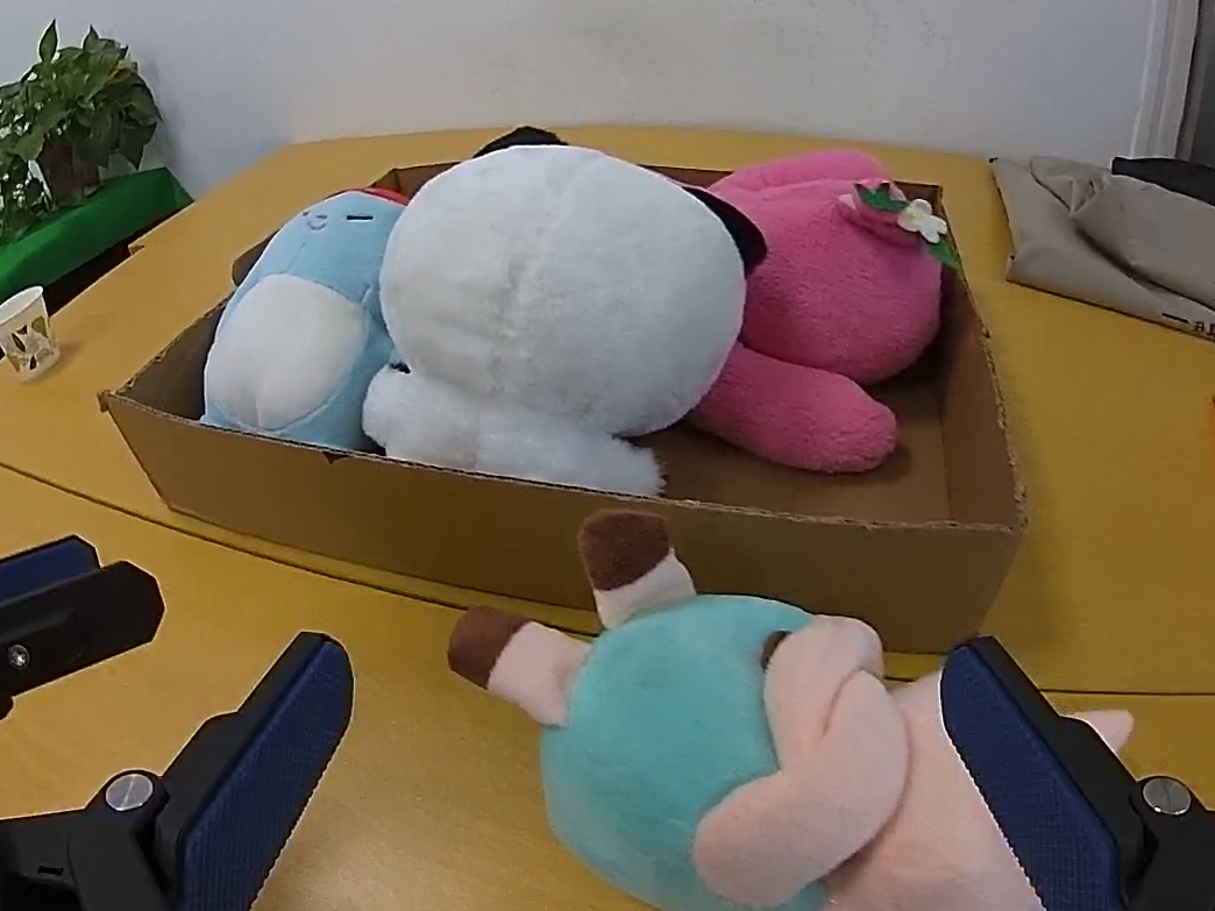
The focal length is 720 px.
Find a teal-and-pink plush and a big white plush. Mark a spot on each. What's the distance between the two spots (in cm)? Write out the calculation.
Teal-and-pink plush: pixel (774, 805), depth ≈ 14.6 cm
Big white plush: pixel (553, 317), depth ≈ 25.4 cm
Difference across the image ≈ 14.2 cm
Depth difference = 25.4 − 14.6 = 10.8 cm
Straight-line distance = √(difference across the image² + depth difference²) = √(14.2² + 10.8²) = 17.8 cm
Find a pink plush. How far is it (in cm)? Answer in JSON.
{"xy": [832, 328], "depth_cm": 35.6}
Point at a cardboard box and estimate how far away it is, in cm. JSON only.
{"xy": [541, 526], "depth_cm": 26.3}
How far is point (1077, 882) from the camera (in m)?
0.061
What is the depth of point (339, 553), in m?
0.319
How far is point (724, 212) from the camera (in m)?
0.316
